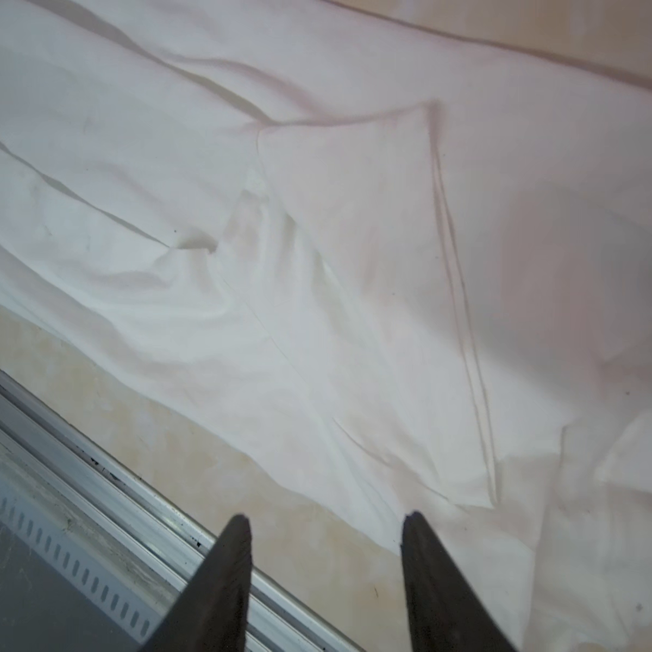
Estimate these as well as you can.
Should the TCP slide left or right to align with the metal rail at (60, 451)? left
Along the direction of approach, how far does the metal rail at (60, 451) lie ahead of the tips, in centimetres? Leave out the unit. 16.3
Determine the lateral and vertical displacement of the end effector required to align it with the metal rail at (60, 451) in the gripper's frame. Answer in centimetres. 21.2 to the left, 13.3 down
